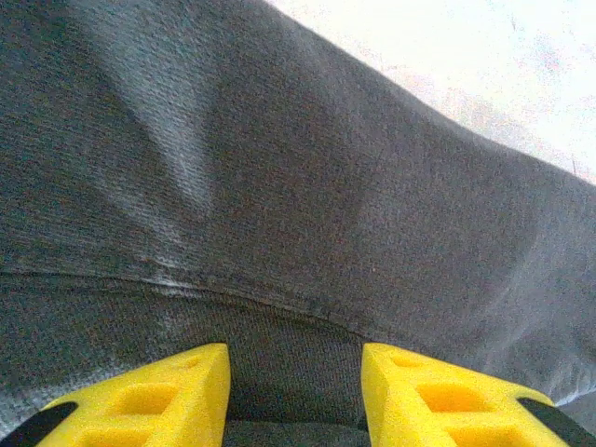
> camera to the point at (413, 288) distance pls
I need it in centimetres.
Depth: 11.9cm.
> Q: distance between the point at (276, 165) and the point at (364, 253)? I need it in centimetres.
Roughly 3.8cm in a straight line.
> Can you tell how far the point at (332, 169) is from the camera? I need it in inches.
Approximately 3.8in.
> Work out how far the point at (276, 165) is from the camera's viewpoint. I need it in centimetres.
Depth: 9.1cm.
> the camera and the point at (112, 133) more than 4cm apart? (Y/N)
Y.
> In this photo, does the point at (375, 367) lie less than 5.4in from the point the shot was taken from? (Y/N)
Y.
